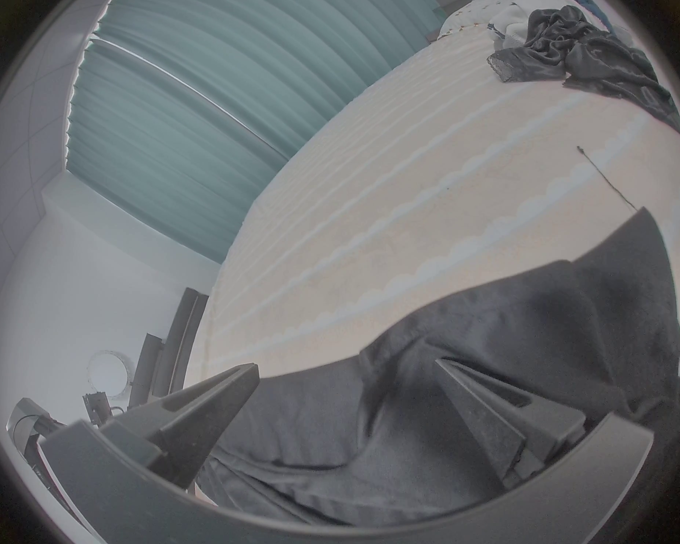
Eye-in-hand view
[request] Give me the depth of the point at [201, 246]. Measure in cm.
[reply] 199.5 centimeters
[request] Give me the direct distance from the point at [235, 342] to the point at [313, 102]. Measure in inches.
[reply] 57.8 inches
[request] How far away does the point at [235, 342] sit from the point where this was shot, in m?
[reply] 0.337 meters
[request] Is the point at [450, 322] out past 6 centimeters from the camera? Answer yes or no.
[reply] Yes
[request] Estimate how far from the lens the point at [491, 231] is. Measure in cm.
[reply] 11.3 centimeters
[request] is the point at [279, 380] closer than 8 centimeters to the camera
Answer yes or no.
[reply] No
